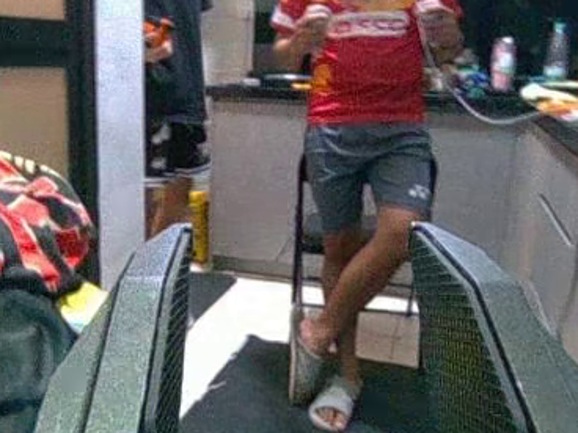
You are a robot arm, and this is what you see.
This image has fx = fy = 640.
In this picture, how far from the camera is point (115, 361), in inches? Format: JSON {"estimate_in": 3.0}
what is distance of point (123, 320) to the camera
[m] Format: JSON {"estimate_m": 0.083}
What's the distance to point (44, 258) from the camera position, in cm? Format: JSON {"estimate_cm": 38.9}
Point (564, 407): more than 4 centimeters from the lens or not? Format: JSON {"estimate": true}
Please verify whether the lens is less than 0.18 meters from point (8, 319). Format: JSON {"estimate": false}
